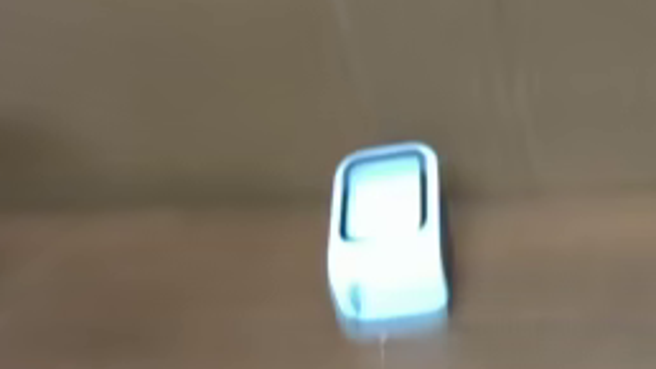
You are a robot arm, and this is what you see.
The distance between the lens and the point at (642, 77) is 63.3 centimeters.
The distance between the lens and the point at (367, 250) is 64.7 centimeters.
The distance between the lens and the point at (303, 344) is 67.9 centimeters.
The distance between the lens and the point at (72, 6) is 81.6 centimeters.
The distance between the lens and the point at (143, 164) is 90.8 centimeters.
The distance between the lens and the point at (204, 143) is 85.7 centimeters.
